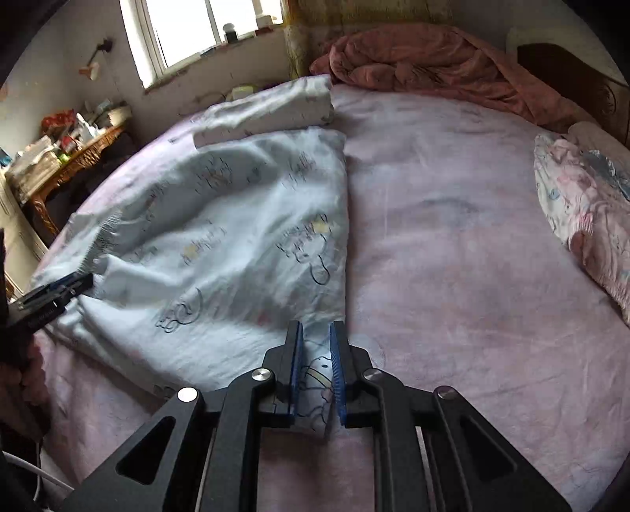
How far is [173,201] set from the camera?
0.221 meters

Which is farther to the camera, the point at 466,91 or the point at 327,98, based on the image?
the point at 466,91

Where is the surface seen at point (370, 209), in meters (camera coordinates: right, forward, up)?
(0.050, 0.212, 0.051)

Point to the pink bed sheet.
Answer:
(453, 256)

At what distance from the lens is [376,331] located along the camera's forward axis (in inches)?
5.17

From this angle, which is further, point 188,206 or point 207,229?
point 188,206

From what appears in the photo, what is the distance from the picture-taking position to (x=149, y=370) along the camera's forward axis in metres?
0.102

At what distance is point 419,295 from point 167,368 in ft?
0.506

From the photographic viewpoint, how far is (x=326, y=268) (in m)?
0.146

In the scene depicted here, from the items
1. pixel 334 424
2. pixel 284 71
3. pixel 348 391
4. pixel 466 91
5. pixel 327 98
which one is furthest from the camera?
pixel 284 71

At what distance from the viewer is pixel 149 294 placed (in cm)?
16.1

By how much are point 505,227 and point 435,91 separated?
65.8 cm

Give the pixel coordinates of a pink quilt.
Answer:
(425,63)

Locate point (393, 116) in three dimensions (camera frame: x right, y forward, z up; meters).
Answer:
(0.161, 0.406, 0.304)

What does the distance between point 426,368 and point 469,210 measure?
158 millimetres

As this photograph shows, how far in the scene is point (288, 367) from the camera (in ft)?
0.272

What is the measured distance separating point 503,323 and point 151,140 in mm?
1804

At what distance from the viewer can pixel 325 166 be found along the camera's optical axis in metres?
0.217

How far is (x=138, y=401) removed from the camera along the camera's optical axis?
115 millimetres
